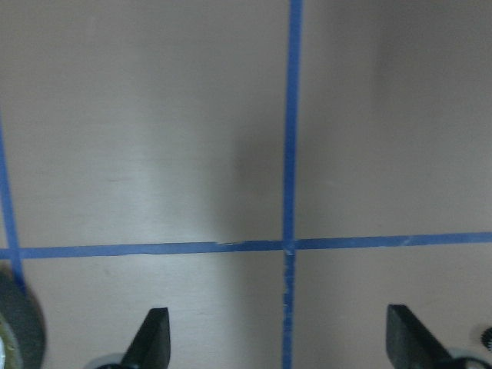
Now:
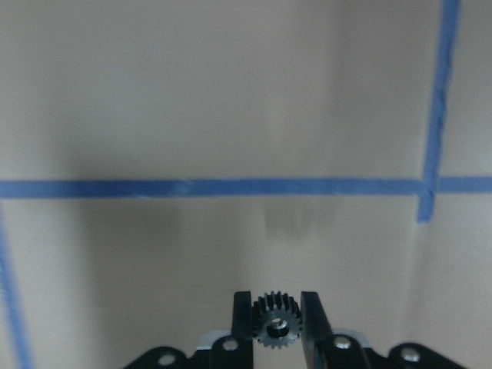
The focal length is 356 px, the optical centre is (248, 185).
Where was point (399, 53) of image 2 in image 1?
out of view
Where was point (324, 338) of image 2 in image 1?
on the gripper
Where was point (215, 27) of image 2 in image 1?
[436, 146]
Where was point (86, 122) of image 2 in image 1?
[354, 203]
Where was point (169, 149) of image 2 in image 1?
[401, 217]
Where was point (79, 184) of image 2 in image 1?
[345, 239]
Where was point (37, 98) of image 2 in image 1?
[328, 190]
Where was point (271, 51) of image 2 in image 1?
[468, 158]
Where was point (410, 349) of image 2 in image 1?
on the gripper
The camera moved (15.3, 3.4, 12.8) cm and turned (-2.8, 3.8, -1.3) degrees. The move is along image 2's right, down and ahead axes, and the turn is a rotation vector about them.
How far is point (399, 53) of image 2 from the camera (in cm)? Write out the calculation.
In image 1: out of view, so can't triangulate
Depth ≈ 18.3 cm
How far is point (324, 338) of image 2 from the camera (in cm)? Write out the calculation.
In image 1: it moves with the camera, so can't triangulate
Depth ≈ 11.4 cm
